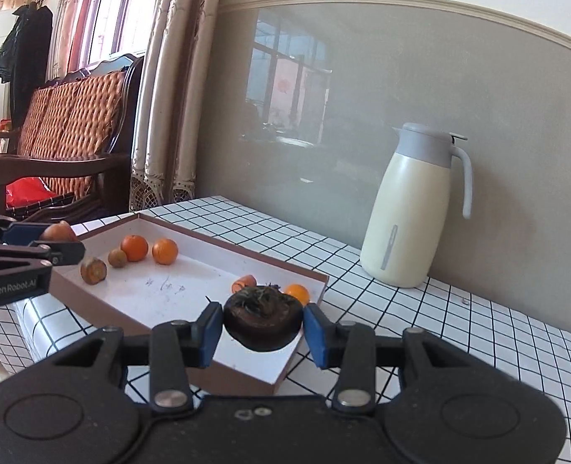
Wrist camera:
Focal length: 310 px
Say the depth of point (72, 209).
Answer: Estimated at 0.793 m.
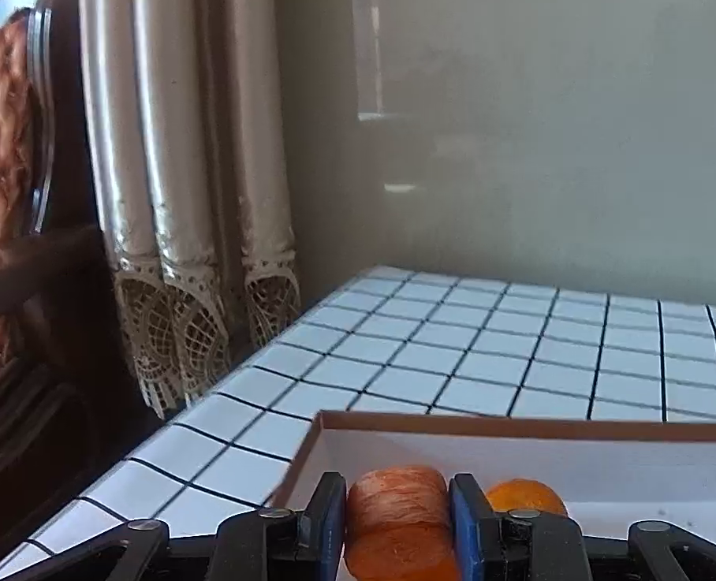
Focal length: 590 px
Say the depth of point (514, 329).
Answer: Estimated at 0.450 m.
